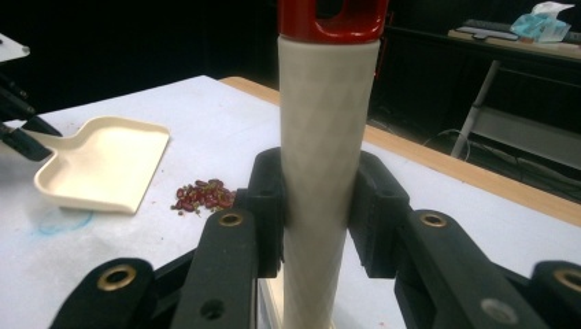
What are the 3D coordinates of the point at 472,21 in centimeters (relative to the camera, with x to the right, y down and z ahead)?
(75.3, -59.2, 122.3)

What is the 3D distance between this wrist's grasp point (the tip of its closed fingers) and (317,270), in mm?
32

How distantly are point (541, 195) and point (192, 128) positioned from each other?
1.779 feet

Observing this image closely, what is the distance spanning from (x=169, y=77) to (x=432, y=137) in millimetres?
1446

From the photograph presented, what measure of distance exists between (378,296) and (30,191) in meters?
0.399

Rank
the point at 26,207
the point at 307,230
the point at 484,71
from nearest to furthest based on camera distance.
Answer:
the point at 307,230 < the point at 26,207 < the point at 484,71

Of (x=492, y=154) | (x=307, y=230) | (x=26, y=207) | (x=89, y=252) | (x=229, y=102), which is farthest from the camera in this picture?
(x=492, y=154)

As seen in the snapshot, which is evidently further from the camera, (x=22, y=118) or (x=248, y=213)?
(x=22, y=118)

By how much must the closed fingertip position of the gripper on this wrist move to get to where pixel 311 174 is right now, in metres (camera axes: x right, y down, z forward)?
(-0.003, -0.004, -0.031)

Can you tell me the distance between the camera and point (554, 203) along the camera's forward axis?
414 mm

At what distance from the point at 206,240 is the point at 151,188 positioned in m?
0.336

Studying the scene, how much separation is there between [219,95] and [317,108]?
22.88 inches

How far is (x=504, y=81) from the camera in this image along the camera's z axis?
1.354 meters

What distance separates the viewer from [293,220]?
9.2cm

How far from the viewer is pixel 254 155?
0.440 metres

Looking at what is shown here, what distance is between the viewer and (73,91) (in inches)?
39.83

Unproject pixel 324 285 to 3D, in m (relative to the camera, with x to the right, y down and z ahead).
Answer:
(0.012, 0.043, 0.106)

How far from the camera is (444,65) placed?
1574 mm

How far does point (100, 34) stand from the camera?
101.5cm

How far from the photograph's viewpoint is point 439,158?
19.57 inches

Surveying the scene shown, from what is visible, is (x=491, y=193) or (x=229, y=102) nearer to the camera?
(x=491, y=193)

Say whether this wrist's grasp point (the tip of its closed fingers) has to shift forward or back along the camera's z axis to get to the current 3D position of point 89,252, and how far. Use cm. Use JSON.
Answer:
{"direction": "forward", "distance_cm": 16.9}

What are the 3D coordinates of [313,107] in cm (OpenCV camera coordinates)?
(0.6, -1.4, 7.2)

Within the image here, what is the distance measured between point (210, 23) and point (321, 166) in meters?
1.477

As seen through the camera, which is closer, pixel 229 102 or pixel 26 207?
pixel 26 207

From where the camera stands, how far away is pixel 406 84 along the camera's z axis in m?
1.822

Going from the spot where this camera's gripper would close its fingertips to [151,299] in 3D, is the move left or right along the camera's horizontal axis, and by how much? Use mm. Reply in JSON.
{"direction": "left", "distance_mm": 36}
